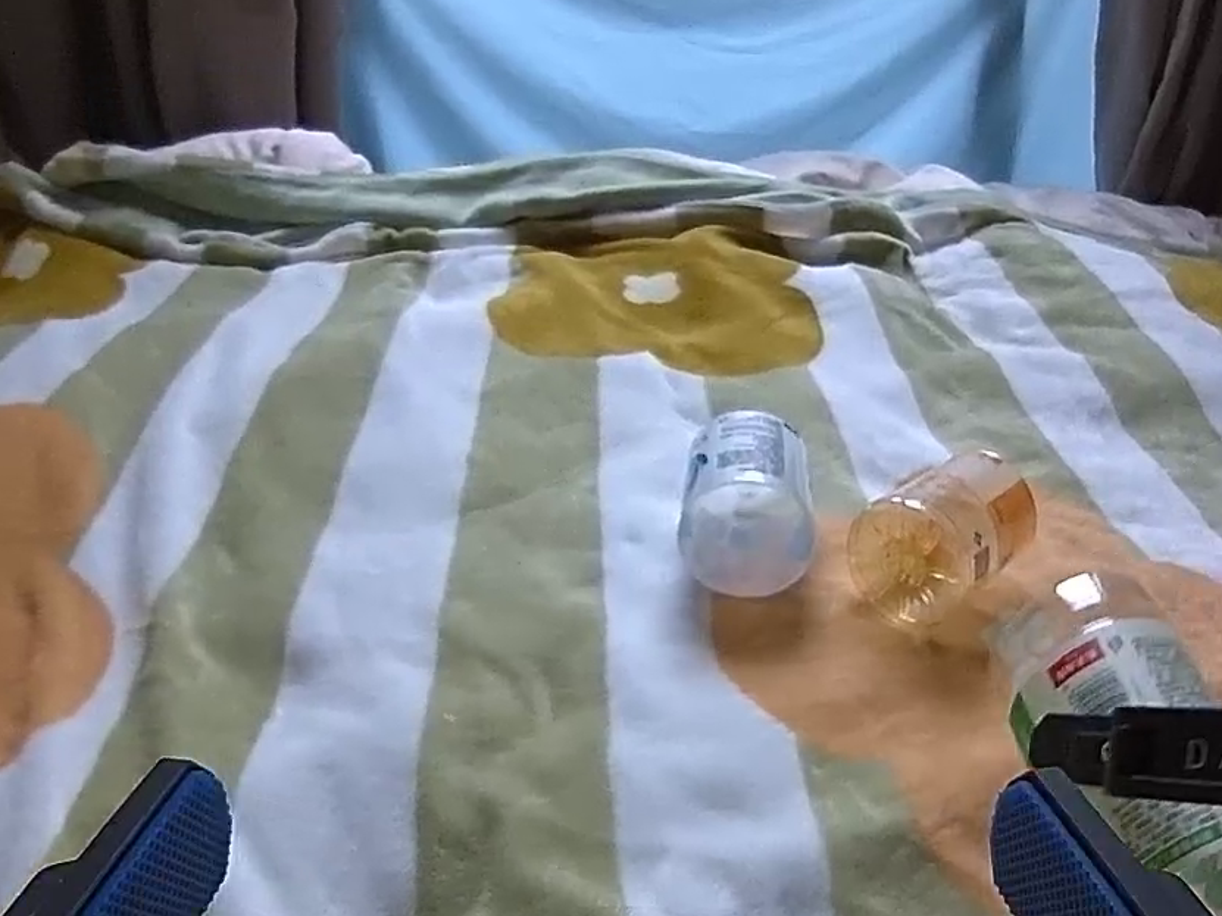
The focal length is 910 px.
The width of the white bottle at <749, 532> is 5.6 centimetres.
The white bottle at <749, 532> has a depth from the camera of 38.3 centimetres.
